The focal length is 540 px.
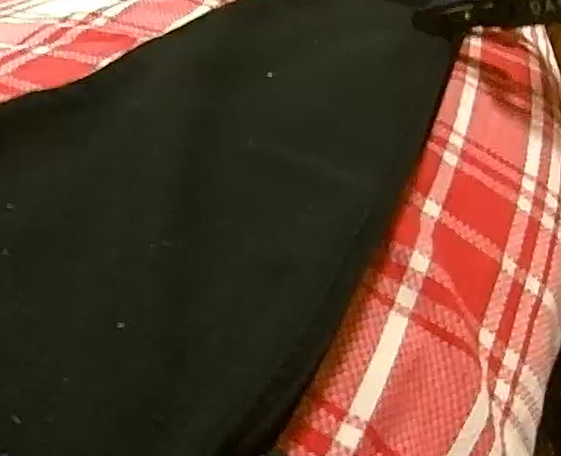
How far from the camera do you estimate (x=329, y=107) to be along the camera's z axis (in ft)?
0.780

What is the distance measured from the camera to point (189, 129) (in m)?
0.197

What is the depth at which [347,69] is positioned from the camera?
0.869ft

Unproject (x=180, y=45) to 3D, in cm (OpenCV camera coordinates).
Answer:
(-4.2, -8.6, 23.8)

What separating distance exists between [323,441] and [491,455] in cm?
6.9

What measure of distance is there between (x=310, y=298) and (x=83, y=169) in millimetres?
84

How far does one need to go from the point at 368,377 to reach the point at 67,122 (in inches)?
5.33

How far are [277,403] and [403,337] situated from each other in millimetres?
64

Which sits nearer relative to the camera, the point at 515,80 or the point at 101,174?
the point at 101,174

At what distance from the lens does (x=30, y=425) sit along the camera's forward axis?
10.6cm

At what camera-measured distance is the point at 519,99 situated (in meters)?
0.286

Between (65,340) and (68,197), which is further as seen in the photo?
(68,197)

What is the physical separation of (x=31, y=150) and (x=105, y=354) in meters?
0.081

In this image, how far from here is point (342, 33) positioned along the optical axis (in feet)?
0.971

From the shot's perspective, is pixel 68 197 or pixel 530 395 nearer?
pixel 68 197

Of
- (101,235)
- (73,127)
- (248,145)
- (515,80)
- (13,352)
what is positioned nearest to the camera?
(13,352)

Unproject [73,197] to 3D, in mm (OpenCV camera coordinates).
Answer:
(-64, -11, 158)

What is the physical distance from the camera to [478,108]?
274 mm

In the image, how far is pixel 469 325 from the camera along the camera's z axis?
0.192 m

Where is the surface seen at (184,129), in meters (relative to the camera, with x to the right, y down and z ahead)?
(-0.034, -0.037, 0.196)

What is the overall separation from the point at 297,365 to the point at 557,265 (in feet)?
0.508

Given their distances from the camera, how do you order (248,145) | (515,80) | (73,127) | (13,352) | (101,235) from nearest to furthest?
1. (13,352)
2. (101,235)
3. (73,127)
4. (248,145)
5. (515,80)

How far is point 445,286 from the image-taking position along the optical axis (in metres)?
0.198
